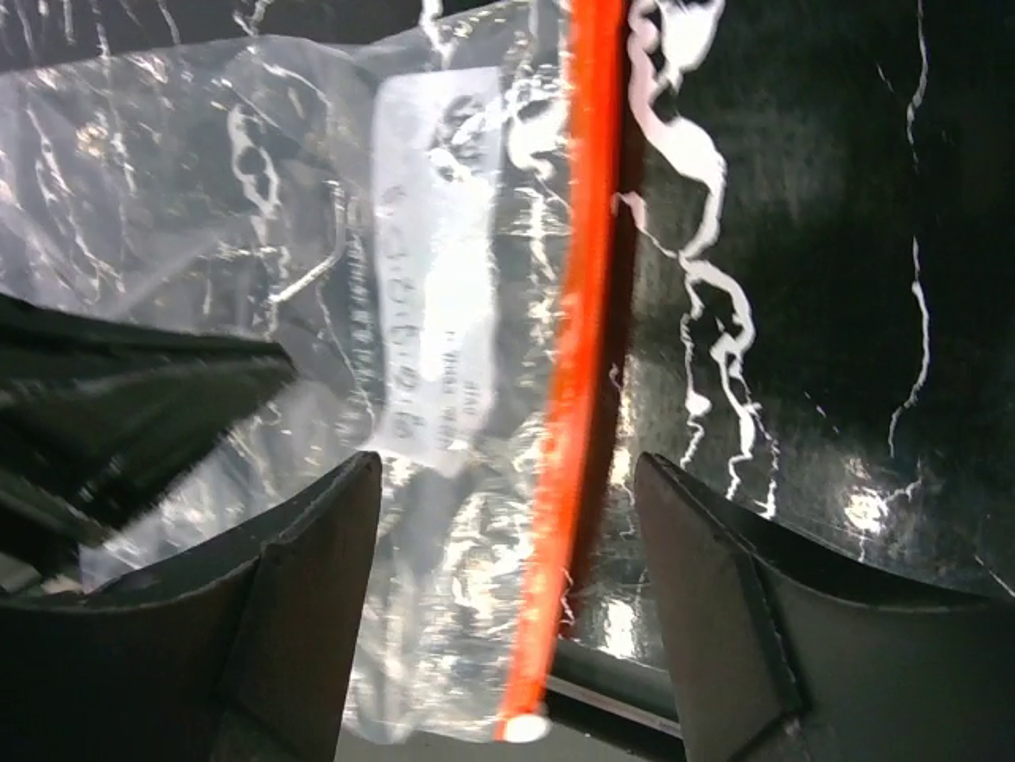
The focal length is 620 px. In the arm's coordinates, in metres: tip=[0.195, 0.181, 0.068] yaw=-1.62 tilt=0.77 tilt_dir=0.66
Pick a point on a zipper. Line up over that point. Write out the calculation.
Zipper: at (579, 365)
Going straight down, the gripper lands at: (608, 399)
Offset right in the image: about -0.006 m
Offset up in the image: about 0.012 m
Image right, in the arm's axes = (cos(yaw), sin(yaw)) = (cos(-1.62), sin(-1.62)) = (-0.049, -0.999)
Image up, in the arm's axes = (-sin(yaw), cos(yaw)) = (0.999, -0.049)
Move = offset right * image right + offset up * image up = -0.006 * (-0.049, -0.999) + 0.012 * (0.999, -0.049) = (0.012, 0.005) m
Goal = tip + move = (0.195, 0.181) + (0.012, 0.005) = (0.207, 0.186) m
Distance to move = sqrt(0.012^2 + 0.005^2) = 0.013 m
Lined up to begin with (within 0.02 m)? 0.013 < 0.02, so yes
